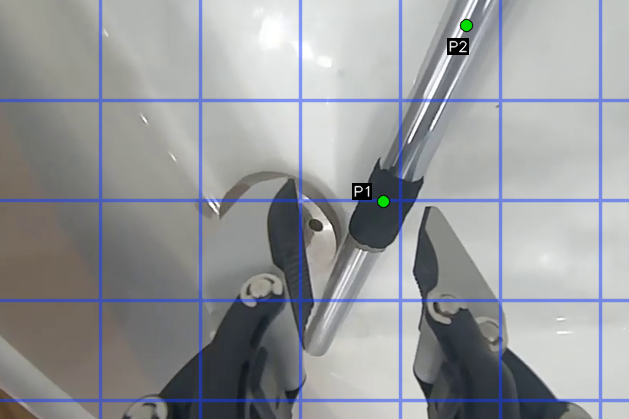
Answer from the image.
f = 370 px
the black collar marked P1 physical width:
0.02 m
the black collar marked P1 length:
0.03 m
